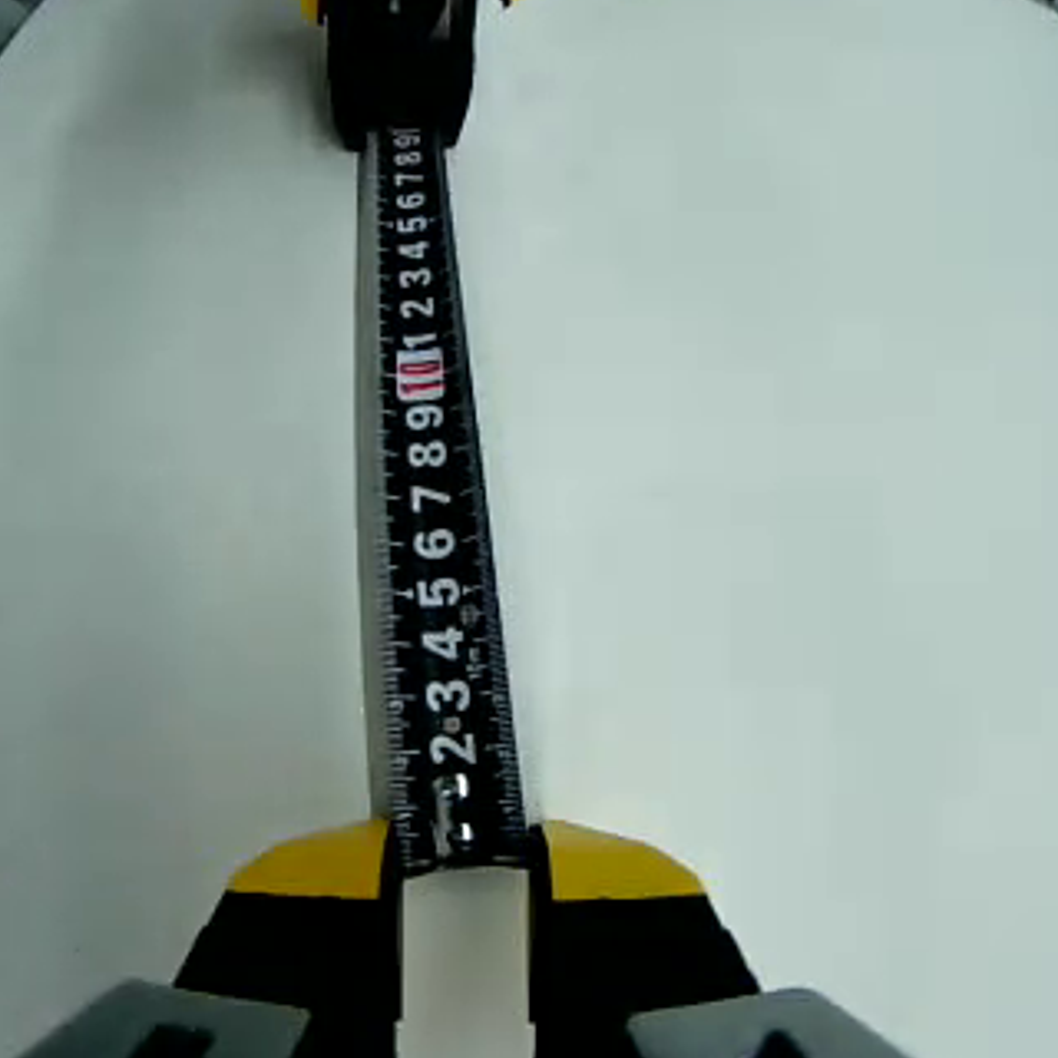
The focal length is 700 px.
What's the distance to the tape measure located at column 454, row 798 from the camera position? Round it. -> 12 cm.
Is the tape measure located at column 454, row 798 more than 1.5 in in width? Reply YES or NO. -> NO.
